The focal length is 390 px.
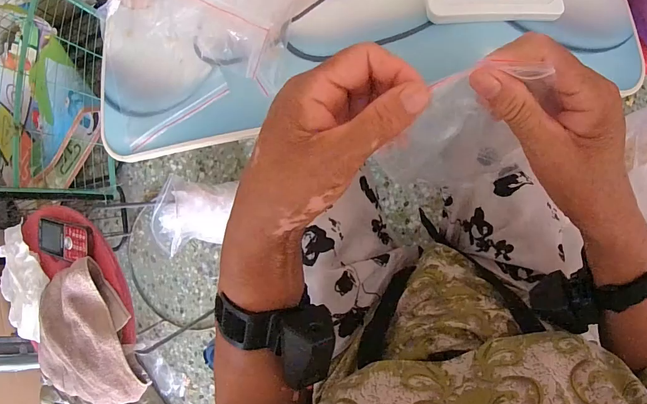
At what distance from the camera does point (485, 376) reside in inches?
9.22

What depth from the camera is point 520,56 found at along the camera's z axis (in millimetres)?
171

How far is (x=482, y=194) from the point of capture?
38.6cm

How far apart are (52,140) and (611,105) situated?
4.246 ft

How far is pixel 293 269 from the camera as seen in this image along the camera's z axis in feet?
0.848

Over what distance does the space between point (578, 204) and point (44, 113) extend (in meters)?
1.328

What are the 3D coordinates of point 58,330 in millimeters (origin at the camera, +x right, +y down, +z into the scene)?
(-405, 191, 456)

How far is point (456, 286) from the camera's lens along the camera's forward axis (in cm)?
36.0

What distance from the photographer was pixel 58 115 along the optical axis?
3.014ft

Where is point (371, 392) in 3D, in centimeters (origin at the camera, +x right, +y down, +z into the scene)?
(3.0, 13.2, 24.3)

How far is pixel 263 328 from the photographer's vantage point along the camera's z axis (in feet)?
0.843

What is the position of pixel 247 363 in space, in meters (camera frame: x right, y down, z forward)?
(-0.059, 0.119, 0.267)

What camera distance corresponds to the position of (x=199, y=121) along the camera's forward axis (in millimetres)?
344

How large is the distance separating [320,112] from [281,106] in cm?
2.3

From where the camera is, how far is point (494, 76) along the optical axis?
0.180 metres
